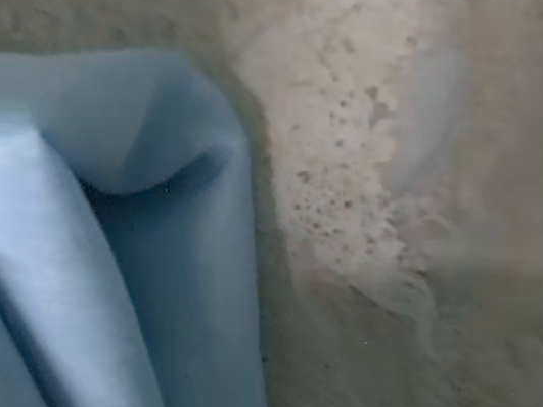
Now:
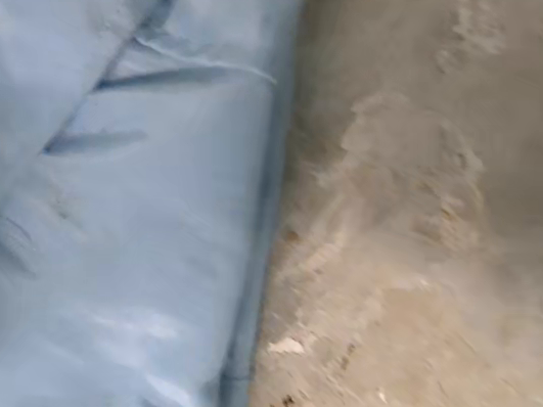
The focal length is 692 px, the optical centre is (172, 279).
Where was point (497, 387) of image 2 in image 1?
out of view
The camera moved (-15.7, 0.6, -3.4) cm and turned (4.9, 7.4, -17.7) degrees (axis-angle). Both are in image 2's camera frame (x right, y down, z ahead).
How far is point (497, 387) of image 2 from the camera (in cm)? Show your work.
Same point in image 1: out of view, so can't triangulate
Depth by eye ~ 18.8 cm
